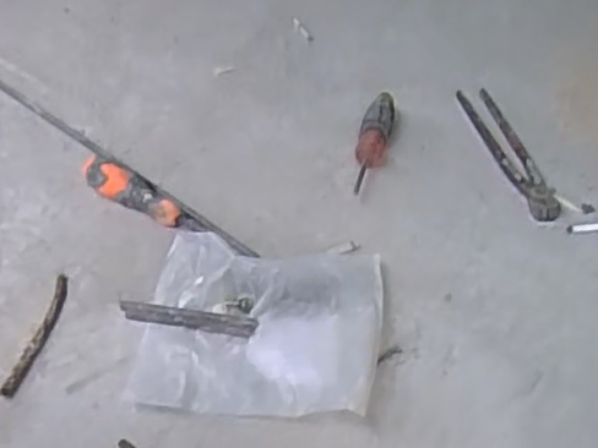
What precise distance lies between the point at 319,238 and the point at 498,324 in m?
0.191

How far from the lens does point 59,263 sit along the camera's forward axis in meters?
0.733

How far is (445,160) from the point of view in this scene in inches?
32.81

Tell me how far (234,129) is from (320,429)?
1.304 feet

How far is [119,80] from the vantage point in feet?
3.072

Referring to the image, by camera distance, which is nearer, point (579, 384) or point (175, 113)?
point (579, 384)

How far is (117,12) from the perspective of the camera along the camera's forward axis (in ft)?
3.527

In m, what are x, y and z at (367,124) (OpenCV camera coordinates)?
(0.073, -0.107, 0.843)

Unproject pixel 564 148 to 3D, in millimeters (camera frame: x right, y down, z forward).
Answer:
(295, -84, 861)

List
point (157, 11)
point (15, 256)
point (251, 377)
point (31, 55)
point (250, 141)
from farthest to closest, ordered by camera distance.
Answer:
point (157, 11), point (31, 55), point (250, 141), point (15, 256), point (251, 377)

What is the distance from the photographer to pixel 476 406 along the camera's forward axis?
2.028 ft

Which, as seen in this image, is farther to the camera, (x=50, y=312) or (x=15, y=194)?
(x=15, y=194)

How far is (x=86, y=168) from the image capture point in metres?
0.801

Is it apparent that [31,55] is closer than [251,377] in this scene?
No

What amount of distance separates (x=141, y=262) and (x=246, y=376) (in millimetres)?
173

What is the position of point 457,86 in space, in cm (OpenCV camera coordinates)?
(19.0, -16.6, 93.7)

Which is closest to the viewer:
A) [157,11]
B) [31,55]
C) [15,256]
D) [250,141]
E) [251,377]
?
[251,377]

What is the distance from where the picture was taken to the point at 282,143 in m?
0.876

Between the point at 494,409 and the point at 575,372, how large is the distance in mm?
82

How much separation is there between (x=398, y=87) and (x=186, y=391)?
0.467 metres

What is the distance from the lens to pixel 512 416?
0.612 metres

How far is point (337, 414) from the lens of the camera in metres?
0.606

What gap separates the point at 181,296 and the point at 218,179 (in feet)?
0.549
